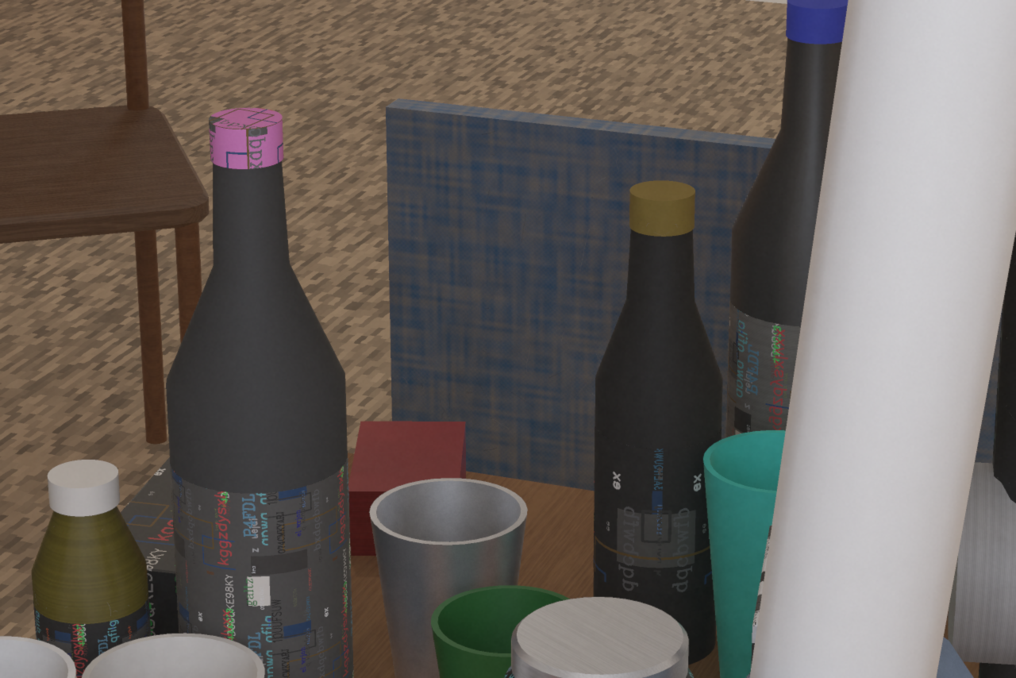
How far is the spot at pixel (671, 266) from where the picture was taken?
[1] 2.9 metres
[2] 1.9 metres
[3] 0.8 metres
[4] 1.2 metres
4
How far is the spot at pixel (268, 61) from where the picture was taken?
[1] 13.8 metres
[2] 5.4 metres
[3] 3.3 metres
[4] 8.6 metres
2
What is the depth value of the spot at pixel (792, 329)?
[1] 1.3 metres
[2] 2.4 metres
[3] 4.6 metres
1
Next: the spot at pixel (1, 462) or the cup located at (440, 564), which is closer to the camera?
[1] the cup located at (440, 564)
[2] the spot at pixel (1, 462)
1
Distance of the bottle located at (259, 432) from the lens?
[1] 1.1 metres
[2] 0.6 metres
1
